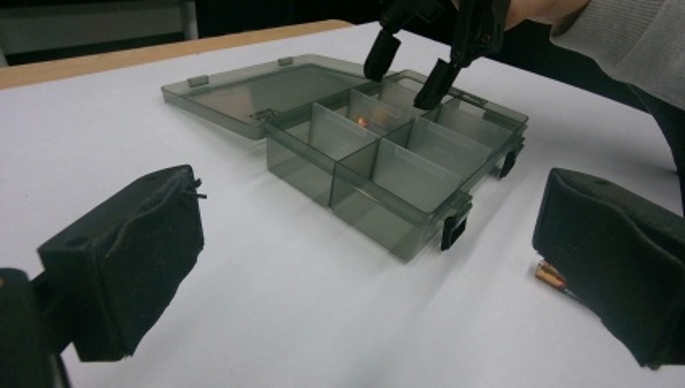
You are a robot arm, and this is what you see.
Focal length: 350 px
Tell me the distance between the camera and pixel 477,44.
Approximately 24.7 cm.
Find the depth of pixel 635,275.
Roughly 6.3 cm.
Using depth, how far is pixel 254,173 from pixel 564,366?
Somewhere around 22.0 cm.
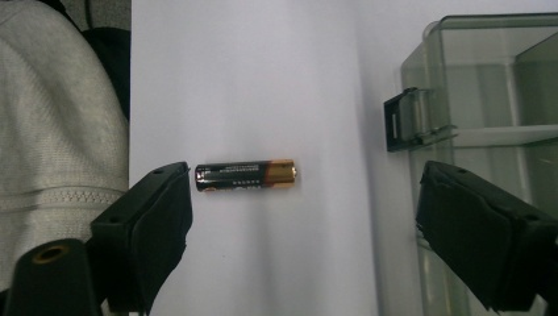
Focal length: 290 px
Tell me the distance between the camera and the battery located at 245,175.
Approximately 14.1 cm.
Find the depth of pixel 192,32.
Roughly 16.2 cm.
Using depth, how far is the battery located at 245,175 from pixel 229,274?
Somewhere around 5.3 cm.
